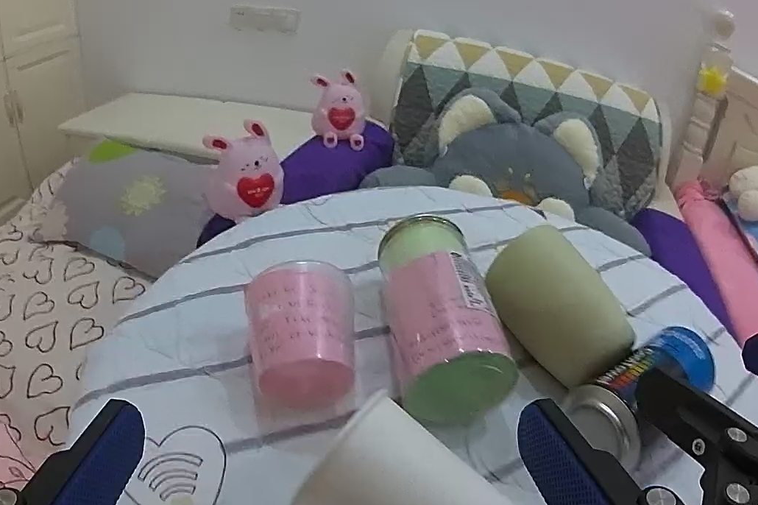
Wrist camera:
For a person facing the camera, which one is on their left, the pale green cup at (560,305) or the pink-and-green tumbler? the pale green cup
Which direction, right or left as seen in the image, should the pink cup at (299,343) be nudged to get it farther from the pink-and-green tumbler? left
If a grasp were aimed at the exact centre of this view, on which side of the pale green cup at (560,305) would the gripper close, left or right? left
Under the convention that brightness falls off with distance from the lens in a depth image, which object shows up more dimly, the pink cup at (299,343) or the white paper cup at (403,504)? the pink cup
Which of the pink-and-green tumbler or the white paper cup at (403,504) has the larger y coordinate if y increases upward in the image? the pink-and-green tumbler
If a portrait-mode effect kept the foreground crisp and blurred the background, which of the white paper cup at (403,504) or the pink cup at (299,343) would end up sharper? the white paper cup
